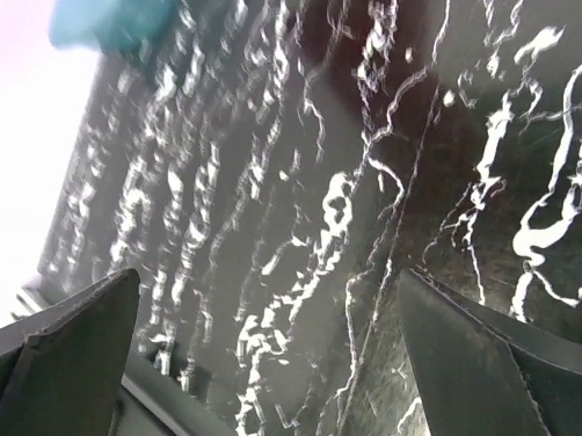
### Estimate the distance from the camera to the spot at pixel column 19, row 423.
around 7.7 cm

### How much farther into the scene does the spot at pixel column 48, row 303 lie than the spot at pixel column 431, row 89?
around 35.1 cm

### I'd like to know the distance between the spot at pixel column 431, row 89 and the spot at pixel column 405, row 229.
around 9.0 cm

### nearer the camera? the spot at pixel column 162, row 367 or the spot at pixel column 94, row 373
the spot at pixel column 94, row 373

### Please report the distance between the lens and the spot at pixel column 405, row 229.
around 27.9 cm

